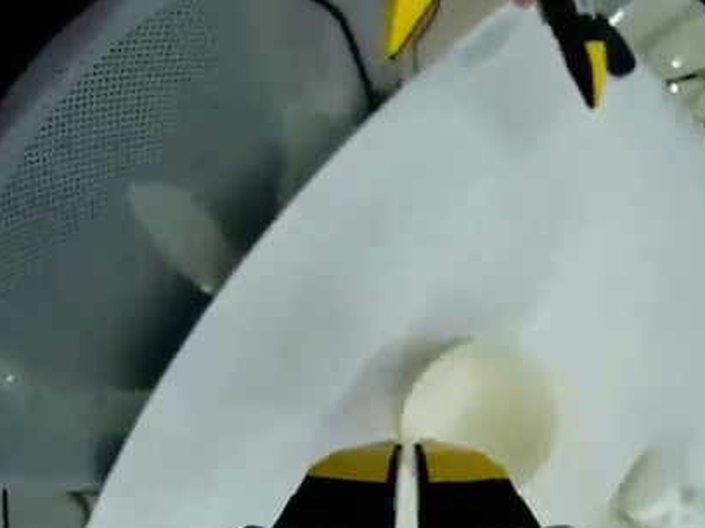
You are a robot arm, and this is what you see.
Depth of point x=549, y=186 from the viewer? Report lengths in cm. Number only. 25.9
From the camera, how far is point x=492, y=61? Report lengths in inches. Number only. 11.0
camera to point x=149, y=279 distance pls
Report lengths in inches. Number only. 9.5
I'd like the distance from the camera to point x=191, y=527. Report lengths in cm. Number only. 20.3
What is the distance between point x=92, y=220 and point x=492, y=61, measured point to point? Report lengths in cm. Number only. 33.6
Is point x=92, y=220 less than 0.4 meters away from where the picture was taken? yes
